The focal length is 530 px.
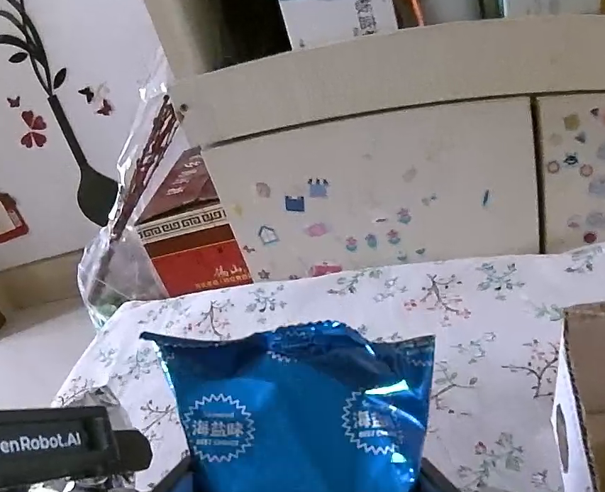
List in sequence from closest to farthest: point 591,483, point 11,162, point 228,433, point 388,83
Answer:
point 228,433 < point 591,483 < point 388,83 < point 11,162

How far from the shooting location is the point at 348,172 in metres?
0.421

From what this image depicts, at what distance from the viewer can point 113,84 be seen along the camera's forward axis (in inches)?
36.72

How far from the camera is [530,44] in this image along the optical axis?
336 millimetres

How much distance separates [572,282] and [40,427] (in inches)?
15.06

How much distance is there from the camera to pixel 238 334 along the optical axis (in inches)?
17.53

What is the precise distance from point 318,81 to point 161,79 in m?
0.531

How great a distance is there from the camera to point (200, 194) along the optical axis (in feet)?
2.277

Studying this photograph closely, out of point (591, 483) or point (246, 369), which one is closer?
point (246, 369)

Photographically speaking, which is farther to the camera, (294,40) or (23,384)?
(23,384)

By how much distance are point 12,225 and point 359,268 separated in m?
1.032

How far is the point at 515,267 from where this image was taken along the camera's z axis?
0.411 m

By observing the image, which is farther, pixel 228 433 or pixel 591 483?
pixel 591 483

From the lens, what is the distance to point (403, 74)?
1.213ft

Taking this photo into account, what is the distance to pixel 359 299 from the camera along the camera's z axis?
43.2cm

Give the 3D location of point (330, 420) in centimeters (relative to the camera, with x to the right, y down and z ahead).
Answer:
(0.6, 4.0, 11.8)

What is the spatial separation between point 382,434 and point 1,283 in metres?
1.399

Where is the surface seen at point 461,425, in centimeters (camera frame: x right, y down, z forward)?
(9.9, 10.8, 30.1)

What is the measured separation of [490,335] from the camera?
1.176 ft

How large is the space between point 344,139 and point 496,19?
15.0cm

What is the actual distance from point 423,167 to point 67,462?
0.346 meters

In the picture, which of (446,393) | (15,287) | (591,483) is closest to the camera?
(591,483)

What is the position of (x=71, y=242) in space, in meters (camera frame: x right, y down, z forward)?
(-0.540, -0.024, 1.163)
